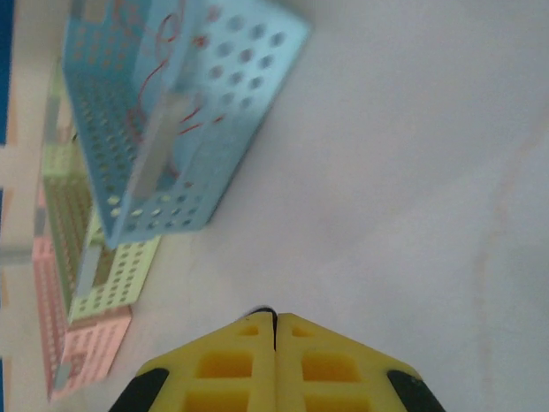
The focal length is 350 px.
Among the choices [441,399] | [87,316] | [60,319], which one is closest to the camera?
[441,399]

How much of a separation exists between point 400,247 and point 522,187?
5.8 centimetres

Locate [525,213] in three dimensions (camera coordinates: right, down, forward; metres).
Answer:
(0.096, 0.003, 0.132)

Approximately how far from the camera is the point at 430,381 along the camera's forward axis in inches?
6.33

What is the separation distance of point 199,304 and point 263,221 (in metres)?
0.13

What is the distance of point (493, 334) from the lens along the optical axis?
0.14m

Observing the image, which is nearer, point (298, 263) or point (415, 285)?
point (415, 285)

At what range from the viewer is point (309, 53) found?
217 mm

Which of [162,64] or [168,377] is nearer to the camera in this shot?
[168,377]

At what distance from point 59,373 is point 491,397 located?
0.51 meters

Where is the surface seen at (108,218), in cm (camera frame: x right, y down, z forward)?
(-13.4, 1.0, 27.8)

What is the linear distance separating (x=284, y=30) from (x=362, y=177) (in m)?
0.10

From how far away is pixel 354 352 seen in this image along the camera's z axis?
70 mm

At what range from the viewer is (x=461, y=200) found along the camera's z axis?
5.89 inches

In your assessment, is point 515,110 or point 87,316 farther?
point 87,316

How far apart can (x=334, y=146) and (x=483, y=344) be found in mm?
122

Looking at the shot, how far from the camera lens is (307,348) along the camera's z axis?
7.1 centimetres

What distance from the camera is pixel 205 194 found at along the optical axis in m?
0.27

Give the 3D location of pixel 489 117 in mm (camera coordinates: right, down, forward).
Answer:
(88, -36, 141)

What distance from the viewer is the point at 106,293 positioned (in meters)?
0.41

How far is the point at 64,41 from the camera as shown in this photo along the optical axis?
15.35 inches

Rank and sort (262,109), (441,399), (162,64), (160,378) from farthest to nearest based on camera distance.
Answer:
1. (162,64)
2. (262,109)
3. (441,399)
4. (160,378)

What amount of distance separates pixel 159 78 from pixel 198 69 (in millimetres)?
227
